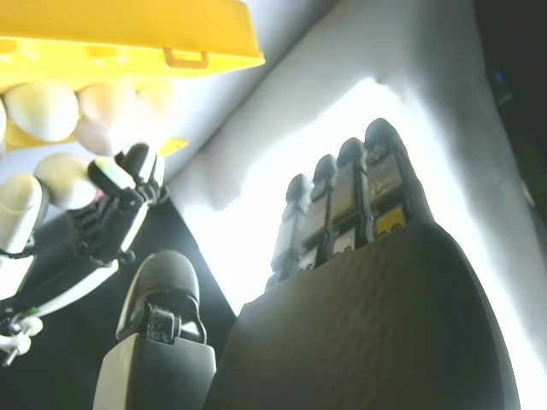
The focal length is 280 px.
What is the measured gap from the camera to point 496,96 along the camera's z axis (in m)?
0.27

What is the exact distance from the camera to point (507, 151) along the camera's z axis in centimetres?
26.8

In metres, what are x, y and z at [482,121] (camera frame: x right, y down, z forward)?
(0.181, -0.092, 0.267)

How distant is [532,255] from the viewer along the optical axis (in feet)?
0.84

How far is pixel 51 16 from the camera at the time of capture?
0.345 feet

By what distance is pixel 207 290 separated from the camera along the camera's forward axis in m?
0.57

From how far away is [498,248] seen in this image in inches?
10.27

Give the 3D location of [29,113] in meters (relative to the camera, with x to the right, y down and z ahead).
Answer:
(-0.156, -0.063, 0.163)

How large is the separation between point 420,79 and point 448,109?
3.9 cm

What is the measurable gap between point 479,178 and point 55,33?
31.0 centimetres

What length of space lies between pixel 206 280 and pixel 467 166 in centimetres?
49.2

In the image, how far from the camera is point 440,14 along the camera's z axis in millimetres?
254

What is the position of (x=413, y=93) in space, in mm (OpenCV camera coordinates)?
(108, -112, 253)

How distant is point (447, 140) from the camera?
258 millimetres

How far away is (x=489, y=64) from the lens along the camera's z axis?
0.894 feet
